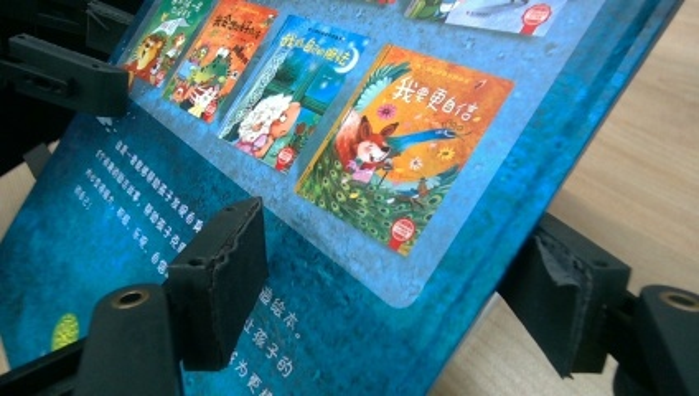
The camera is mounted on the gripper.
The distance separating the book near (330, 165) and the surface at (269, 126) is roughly 29 mm.
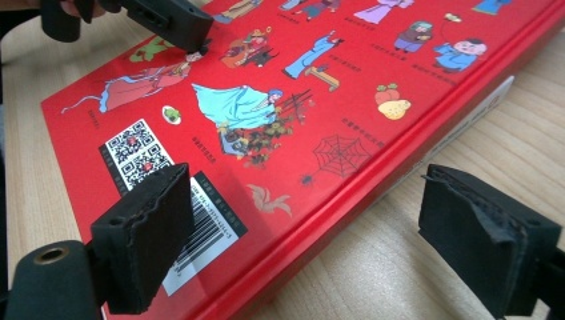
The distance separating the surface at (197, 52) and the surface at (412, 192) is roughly 135 mm.
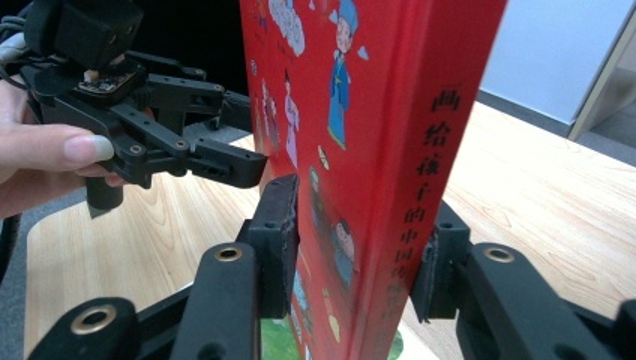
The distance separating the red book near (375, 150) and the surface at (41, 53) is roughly 187 mm.
